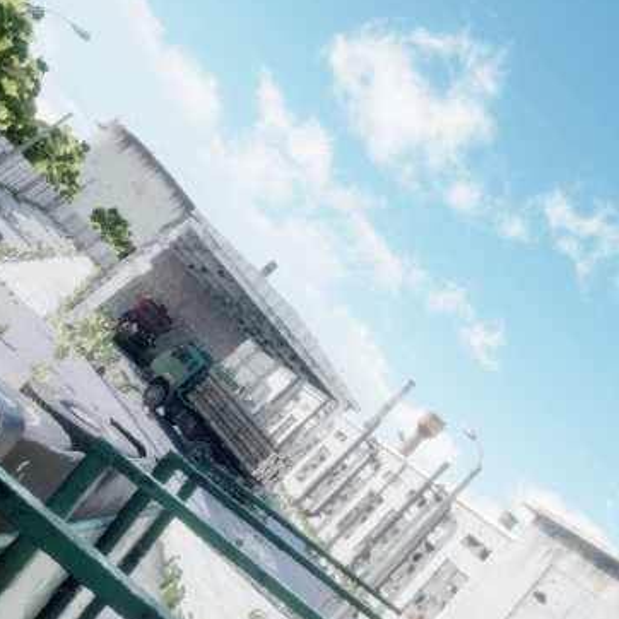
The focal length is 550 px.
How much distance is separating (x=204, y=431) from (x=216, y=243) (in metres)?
9.40

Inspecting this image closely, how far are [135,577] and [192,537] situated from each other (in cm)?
579

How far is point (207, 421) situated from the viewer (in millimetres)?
26370

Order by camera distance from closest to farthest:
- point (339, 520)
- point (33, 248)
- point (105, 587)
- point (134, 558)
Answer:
point (105, 587)
point (134, 558)
point (33, 248)
point (339, 520)

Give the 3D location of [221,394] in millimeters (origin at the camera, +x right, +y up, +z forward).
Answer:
(-4200, -4182, 27072)

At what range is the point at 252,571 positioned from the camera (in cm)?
289

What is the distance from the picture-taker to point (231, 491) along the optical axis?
2524cm

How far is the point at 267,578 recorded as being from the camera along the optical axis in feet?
9.45

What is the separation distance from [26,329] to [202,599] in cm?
1177

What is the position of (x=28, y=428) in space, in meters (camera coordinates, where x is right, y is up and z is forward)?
(-1.86, -0.80, 3.79)

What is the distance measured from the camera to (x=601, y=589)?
12.9 m

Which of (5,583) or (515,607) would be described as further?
(515,607)

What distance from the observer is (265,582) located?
2876mm

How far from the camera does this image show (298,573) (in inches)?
1087

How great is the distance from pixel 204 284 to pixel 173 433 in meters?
21.2

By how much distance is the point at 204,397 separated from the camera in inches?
1072

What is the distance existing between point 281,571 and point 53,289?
20.7 meters

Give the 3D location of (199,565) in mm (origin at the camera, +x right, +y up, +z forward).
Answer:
(-3008, -7134, 15357)

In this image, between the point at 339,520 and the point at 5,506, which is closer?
the point at 5,506

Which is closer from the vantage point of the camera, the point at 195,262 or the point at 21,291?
the point at 21,291

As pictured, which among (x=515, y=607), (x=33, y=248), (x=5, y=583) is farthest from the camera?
(x=33, y=248)

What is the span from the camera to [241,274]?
94.3 ft

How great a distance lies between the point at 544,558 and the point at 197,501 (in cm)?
1270
